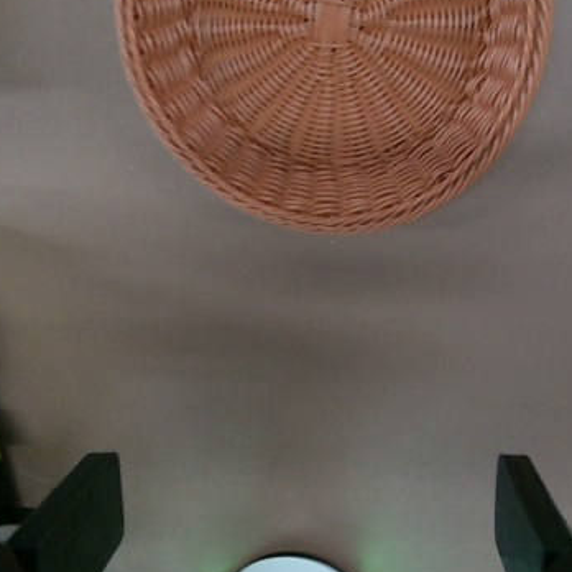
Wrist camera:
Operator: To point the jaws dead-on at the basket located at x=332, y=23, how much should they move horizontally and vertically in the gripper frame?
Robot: Move the gripper 7 millimeters left and 173 millimeters up.
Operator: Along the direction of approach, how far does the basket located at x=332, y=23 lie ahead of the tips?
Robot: 339 millimeters ahead.
